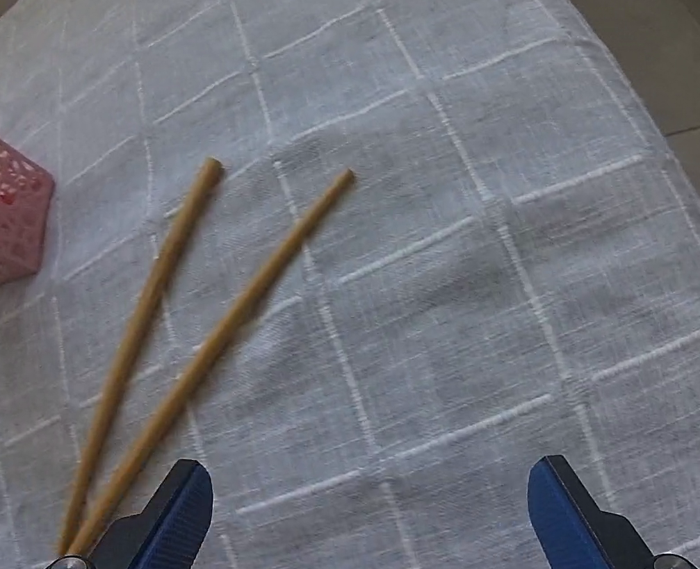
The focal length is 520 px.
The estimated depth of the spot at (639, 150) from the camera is 17.3 centimetres.
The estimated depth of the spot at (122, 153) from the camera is 26.3 centimetres.
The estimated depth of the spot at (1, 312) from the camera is 25.6 centimetres.
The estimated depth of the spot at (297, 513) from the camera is 17.6 centimetres.
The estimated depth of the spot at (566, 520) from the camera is 7.0 centimetres.
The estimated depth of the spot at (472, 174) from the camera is 19.1 centimetres.
